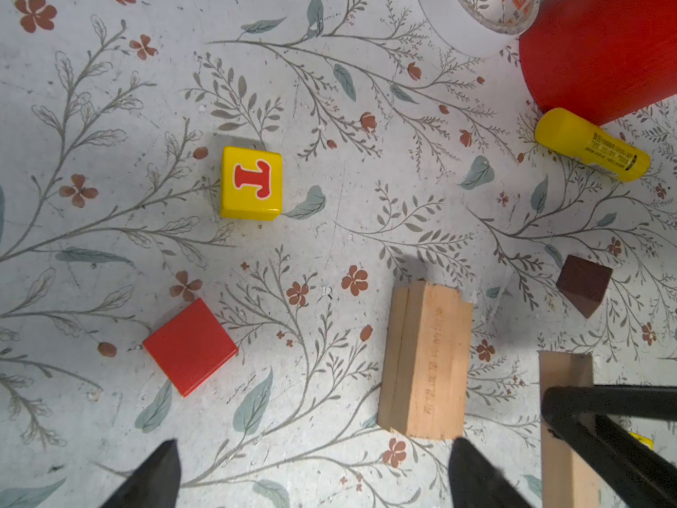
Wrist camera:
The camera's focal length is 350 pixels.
Tell me which of the spot at (670,199) and the spot at (588,307) is more distant from the lens. Answer: the spot at (670,199)
Any idea how far the spot at (471,234) is from the spot at (588,307)? No need to be exact. Spell it out. Answer: one hundred nine millimetres
Farther one, the spot at (297,336) or the spot at (664,143)? Answer: the spot at (664,143)
Tell me the distance from the camera to the spot at (471,234). No need to be exact. Spell it out. Answer: two hundred forty-six millimetres
How far does the spot at (670,197) lie from the point of view of this shot? No need to be exact. Spell it out. Answer: three hundred fifty-one millimetres
